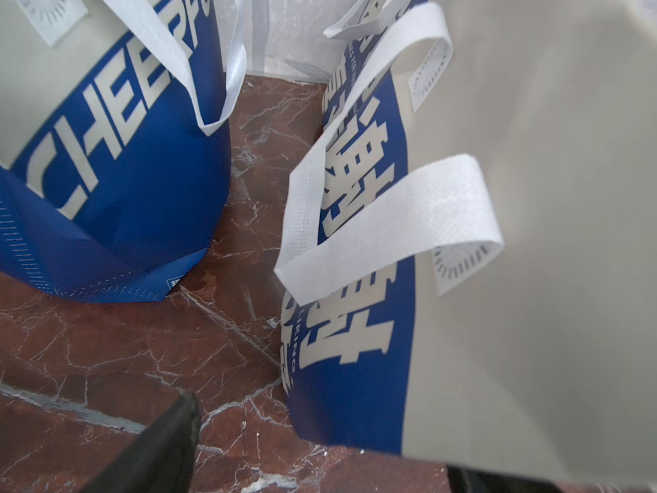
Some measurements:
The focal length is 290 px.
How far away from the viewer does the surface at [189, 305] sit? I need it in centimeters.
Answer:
25.7
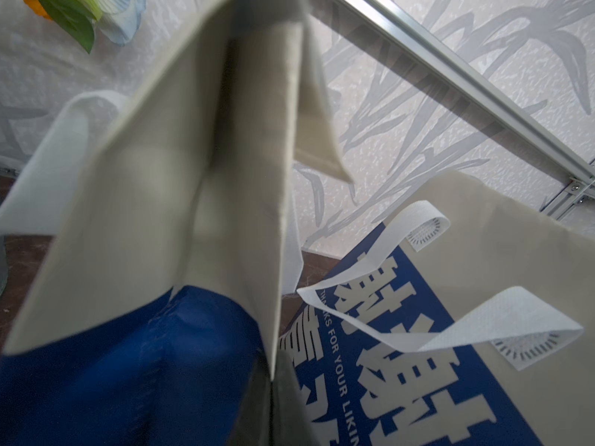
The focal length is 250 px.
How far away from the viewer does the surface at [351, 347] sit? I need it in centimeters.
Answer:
20.6
